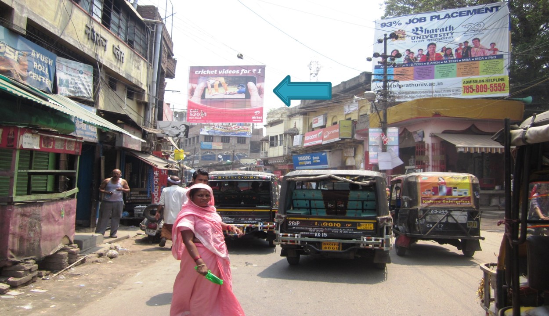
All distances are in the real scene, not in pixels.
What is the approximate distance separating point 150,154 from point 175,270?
10.3m

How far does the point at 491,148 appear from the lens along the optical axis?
18.3 metres

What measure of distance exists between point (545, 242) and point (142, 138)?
14.8m

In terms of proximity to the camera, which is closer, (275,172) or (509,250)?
(509,250)

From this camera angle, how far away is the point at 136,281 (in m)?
6.07

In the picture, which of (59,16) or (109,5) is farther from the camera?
(109,5)

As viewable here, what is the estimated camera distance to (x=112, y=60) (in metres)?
13.5

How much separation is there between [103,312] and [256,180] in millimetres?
5292

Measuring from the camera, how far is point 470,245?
25.9 ft

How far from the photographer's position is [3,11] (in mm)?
8414

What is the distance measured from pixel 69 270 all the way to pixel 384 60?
1704 cm

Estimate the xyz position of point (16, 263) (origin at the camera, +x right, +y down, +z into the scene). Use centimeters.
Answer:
(-346, 141, 527)

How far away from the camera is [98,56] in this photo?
490 inches

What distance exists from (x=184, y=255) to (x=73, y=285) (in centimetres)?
299

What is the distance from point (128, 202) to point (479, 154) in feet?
58.4

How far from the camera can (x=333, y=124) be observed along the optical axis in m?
32.2

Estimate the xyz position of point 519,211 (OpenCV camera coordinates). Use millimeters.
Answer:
(1838, 404, 2955)

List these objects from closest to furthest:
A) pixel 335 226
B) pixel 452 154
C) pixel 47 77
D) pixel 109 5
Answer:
pixel 335 226
pixel 47 77
pixel 109 5
pixel 452 154

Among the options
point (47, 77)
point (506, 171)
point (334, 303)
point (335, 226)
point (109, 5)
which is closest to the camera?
point (506, 171)

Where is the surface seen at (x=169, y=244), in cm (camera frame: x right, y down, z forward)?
(-257, 213, 966)

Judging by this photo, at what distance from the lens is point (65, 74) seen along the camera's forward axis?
429 inches

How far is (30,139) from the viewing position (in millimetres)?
5574

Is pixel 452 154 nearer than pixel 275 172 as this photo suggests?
Yes
